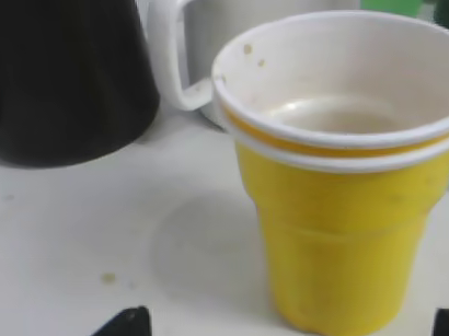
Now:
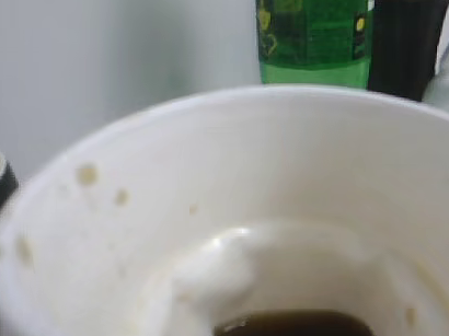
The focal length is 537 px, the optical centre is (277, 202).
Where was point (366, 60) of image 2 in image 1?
out of view
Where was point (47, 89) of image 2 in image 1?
out of view
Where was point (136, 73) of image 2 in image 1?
out of view
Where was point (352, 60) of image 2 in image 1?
out of view
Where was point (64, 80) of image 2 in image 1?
out of view
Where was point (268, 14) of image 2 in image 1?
out of view
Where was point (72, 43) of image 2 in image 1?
out of view
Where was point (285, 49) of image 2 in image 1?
out of view
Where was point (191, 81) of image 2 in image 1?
out of view
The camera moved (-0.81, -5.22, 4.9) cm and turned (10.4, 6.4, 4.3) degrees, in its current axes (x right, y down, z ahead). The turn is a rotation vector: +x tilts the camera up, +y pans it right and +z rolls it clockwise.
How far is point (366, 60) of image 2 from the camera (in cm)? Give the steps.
Same point in image 1: out of view, so can't triangulate
Estimated depth ≈ 27.0 cm
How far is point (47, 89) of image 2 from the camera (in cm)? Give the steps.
Same point in image 1: out of view, so can't triangulate
Estimated depth ≈ 30.7 cm
